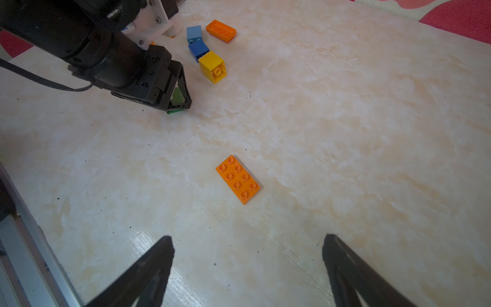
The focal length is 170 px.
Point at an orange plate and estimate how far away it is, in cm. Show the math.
Position in the image: (237, 178)
Endpoints: (222, 162), (252, 196)
Apparent size = √((252 − 222)² + (196 − 162)²) = 45 px
Actual size ≈ 6.4 cm
Depth = focal length × actual size ÷ apparent size = 170 × 6.4 ÷ 45 = 24.2 cm
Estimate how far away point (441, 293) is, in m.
0.19
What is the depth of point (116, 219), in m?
0.24
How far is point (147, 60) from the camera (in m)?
0.20
